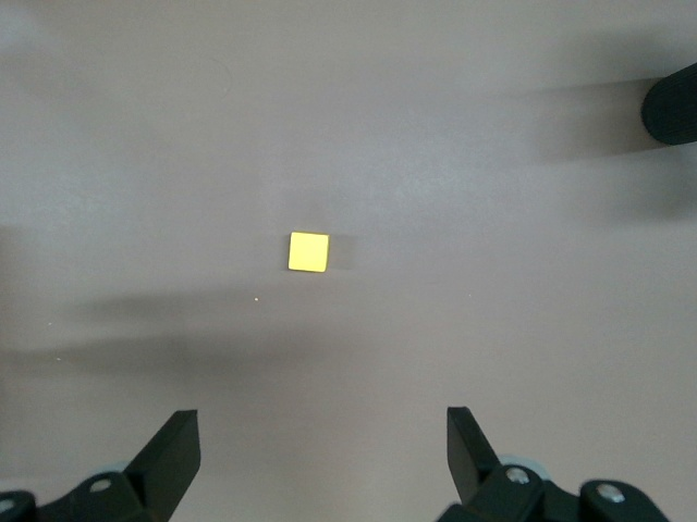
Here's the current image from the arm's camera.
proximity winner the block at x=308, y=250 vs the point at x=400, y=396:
the block at x=308, y=250
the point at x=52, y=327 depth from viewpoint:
0.624 m
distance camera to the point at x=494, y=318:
0.615 m
